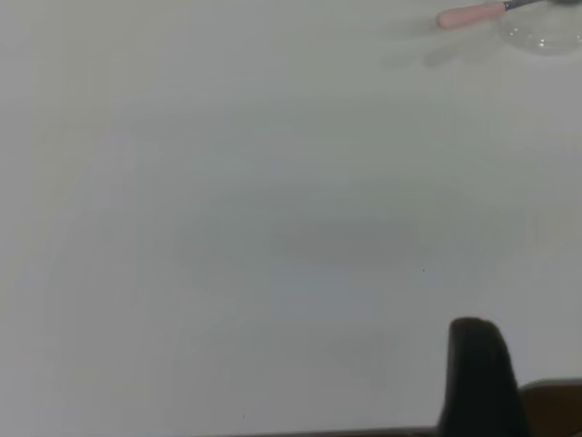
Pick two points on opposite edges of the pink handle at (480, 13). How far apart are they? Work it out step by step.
Physical size ≈ 5.4 cm
Opposite edges: (437, 22), (505, 8)
Size in the image = √((505 − 437)² + (22 − 8)²) = 69 px
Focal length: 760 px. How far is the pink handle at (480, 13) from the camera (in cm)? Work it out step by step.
Depth = focal length × physical size / size in the image = 760 × 5.4 / 69 = 59.5 cm
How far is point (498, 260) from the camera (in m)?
0.495
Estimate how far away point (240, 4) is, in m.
0.583
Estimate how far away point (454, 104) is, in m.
0.545
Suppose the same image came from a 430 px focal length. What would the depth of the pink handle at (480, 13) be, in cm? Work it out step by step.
Depth = focal length × physical size / size in the image = 430 × 5.4 / 69 = 33.7 cm
